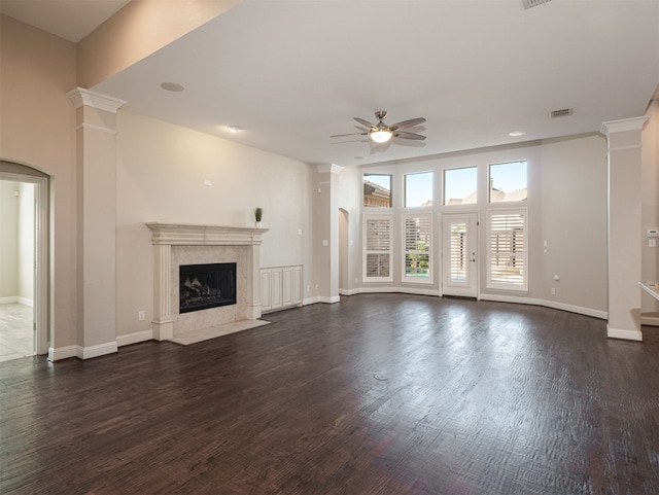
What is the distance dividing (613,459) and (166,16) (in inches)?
187

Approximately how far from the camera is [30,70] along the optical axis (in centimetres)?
376

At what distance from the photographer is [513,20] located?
266cm

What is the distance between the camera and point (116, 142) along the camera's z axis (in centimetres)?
444

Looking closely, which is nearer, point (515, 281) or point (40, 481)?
point (40, 481)

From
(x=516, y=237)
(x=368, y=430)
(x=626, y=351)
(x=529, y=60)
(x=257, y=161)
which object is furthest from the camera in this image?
(x=516, y=237)

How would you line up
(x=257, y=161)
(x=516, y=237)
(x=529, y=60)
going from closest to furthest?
(x=529, y=60)
(x=257, y=161)
(x=516, y=237)

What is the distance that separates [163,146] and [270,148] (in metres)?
1.98

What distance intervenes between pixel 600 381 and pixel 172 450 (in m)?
3.90

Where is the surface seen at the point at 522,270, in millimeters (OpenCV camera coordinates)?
(4238, 497, 7668)

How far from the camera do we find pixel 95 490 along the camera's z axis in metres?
1.93

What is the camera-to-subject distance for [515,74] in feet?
11.5

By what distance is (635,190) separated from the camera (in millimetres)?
4773

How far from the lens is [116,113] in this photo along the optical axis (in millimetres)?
4406

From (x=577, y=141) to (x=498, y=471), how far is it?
6.71 m

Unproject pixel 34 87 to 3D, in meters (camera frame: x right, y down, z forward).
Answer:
(-3.20, -1.73, 3.79)

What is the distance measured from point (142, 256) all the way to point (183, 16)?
3076 millimetres

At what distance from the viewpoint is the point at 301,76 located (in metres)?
3.57

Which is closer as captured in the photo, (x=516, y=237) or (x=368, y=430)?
(x=368, y=430)

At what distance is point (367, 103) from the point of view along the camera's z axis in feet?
14.0

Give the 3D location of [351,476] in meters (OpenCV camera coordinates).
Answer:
(0.13, 1.34, 2.04)

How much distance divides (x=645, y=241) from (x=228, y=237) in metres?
6.92

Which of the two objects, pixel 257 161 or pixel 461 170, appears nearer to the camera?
pixel 257 161
